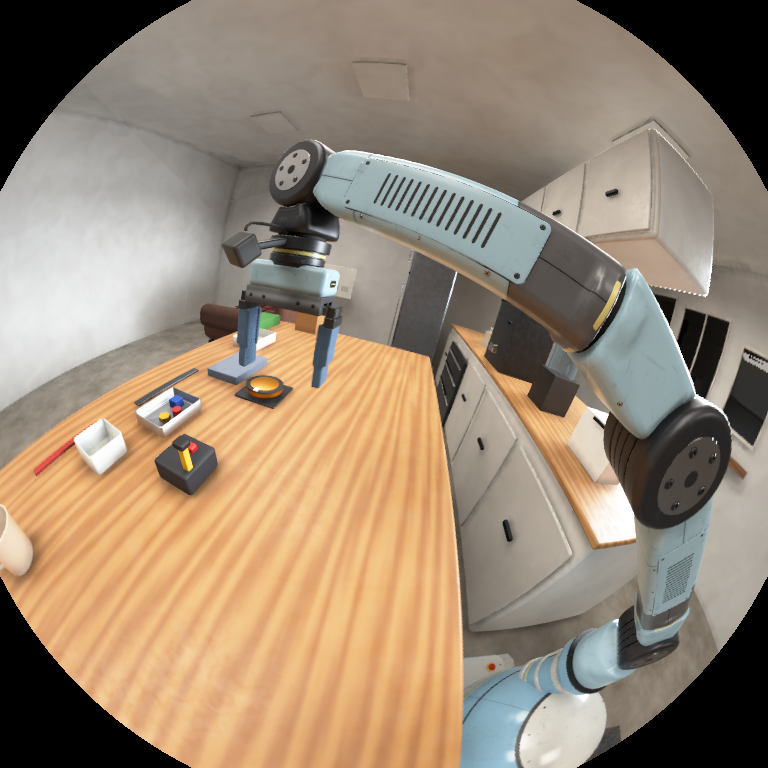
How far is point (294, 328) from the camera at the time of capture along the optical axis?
153.2 cm

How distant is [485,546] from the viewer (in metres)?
1.073

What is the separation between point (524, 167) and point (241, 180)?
4.967 metres

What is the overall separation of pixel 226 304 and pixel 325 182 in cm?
560.1

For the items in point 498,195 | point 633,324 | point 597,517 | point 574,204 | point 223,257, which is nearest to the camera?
point 633,324

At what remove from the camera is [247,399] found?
719 mm

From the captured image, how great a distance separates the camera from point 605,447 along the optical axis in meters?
0.192

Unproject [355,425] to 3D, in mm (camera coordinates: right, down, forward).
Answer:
(-85, 123, 758)

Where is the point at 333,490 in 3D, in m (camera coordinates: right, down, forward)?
(-0.108, 0.227, 0.513)

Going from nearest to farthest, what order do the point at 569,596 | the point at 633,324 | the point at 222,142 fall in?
1. the point at 633,324
2. the point at 569,596
3. the point at 222,142

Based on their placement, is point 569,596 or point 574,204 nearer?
point 569,596

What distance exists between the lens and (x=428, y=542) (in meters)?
0.438

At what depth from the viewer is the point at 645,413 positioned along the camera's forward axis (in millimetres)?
113

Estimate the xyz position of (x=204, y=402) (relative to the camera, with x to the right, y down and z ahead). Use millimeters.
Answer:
(-540, 56, 648)

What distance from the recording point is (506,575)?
802mm

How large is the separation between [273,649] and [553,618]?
5.124 feet

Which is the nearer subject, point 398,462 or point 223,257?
point 398,462

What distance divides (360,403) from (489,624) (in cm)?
120.4

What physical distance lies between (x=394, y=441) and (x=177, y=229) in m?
4.842

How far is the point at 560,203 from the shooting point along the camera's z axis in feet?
4.094

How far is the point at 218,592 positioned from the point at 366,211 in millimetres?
512

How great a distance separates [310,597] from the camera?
0.290 meters

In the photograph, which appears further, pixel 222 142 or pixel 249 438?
pixel 222 142
